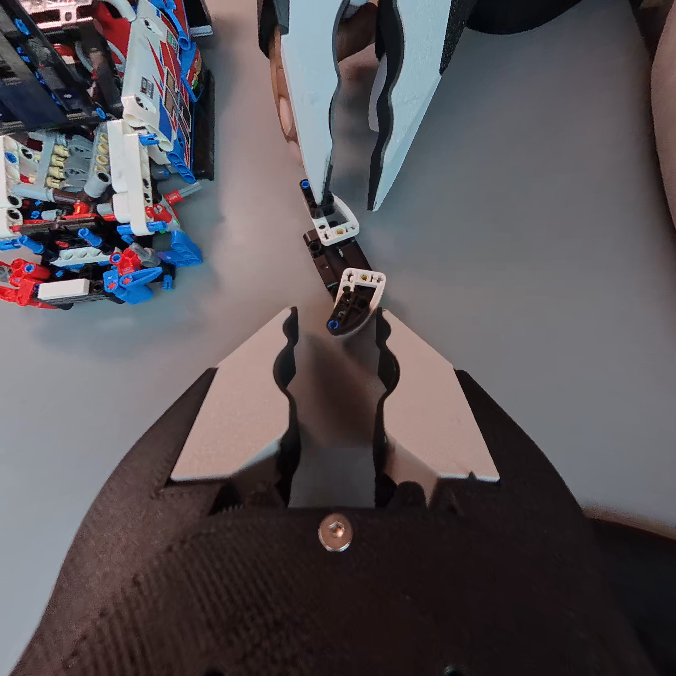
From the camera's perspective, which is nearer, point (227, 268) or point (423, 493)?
point (423, 493)

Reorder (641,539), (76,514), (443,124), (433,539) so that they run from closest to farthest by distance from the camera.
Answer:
(433,539) → (641,539) → (76,514) → (443,124)

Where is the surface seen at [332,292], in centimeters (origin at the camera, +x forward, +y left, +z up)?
(15.8, 0.3, 2.6)

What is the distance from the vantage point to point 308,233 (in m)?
0.168

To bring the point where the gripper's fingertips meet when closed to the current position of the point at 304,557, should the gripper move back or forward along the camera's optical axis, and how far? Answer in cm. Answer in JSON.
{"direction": "back", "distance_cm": 10.6}

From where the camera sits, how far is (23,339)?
169 millimetres

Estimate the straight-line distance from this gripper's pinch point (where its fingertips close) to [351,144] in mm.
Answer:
127

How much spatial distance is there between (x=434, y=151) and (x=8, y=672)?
348 mm

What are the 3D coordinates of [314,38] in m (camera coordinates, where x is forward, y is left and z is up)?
(0.117, 0.010, 0.123)

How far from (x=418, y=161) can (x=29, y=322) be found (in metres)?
0.264

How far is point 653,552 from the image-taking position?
0.369 feet

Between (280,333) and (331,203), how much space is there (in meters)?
0.090

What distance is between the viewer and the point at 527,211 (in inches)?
6.79

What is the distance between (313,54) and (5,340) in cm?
22.9

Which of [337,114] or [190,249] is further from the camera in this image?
[337,114]

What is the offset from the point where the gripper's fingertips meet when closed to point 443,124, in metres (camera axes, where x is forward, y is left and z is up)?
(0.042, -0.072, 0.132)

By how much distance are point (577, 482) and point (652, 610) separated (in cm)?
4.3

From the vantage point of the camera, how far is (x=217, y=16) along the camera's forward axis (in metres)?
0.240

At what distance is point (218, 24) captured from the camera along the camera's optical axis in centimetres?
23.8

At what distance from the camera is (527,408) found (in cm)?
14.2

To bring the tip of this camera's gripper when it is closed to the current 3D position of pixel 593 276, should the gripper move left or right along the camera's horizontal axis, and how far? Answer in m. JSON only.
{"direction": "right", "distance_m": 0.143}

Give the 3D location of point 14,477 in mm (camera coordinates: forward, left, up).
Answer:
(147, 168, -73)

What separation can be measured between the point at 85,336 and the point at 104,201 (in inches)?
3.11

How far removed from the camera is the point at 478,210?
0.175 m

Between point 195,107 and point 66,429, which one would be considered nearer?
point 66,429

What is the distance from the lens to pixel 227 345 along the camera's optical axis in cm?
16.1

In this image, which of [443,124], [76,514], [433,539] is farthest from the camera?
[443,124]
